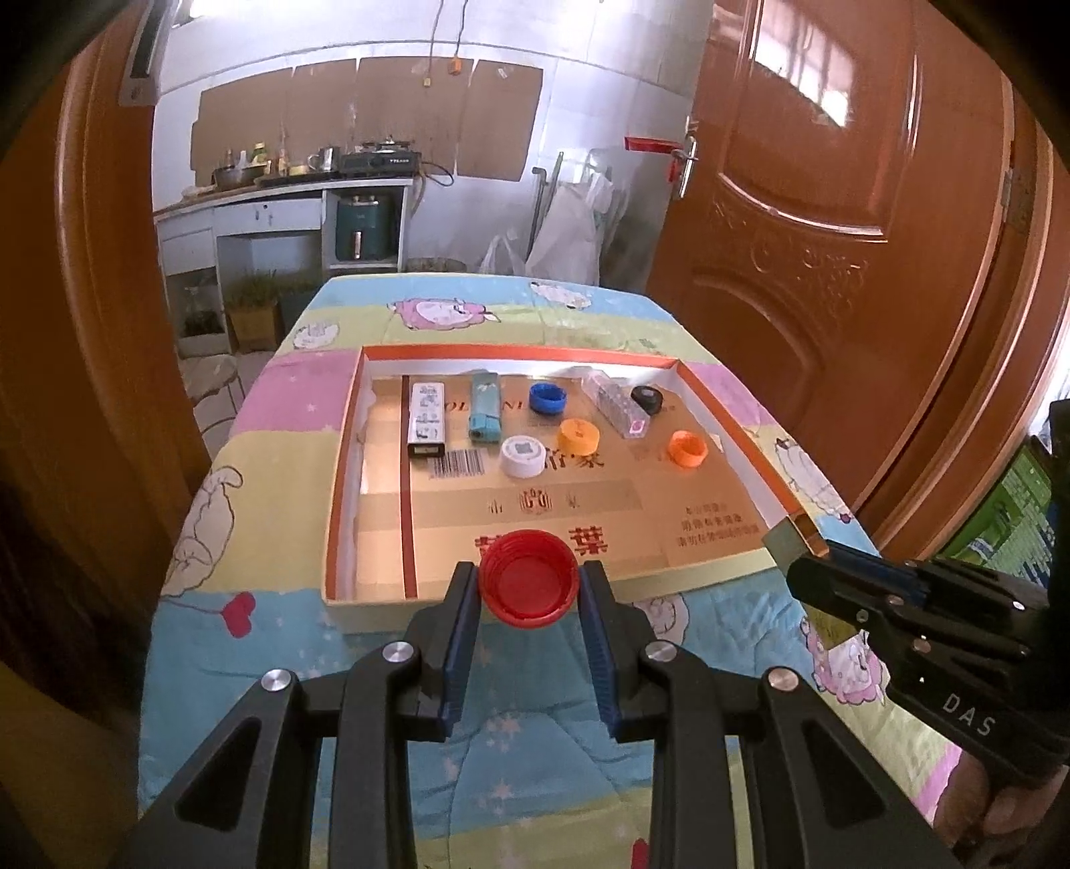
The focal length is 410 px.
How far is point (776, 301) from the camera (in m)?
0.641
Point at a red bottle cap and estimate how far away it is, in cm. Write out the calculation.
Position in the image: (529, 571)
Endpoints: (528, 529), (528, 628)
Apparent size = 628 - 529 = 99 px
True size ~ 3.0 cm
Distance from the camera = focal length * true size / apparent size = 410 * 3.0 / 99 = 12.4 cm
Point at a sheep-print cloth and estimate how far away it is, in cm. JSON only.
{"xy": [529, 771], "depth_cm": 14.0}
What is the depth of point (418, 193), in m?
1.556
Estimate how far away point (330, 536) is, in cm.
17.2
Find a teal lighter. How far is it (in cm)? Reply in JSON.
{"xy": [485, 418], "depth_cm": 28.5}
